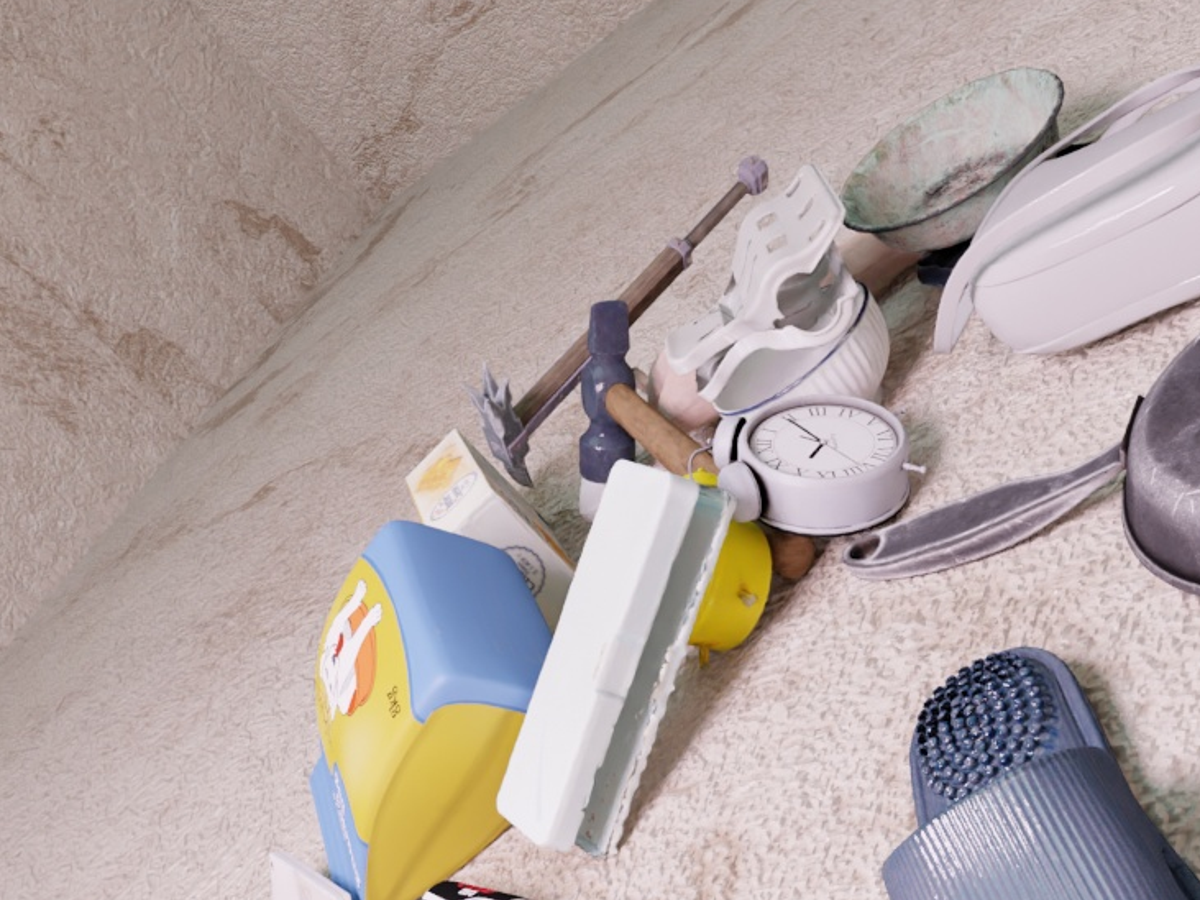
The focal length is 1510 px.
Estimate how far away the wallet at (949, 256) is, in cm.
95.0
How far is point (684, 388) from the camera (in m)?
1.044
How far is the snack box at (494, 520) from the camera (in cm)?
107.0
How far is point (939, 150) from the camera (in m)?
0.935
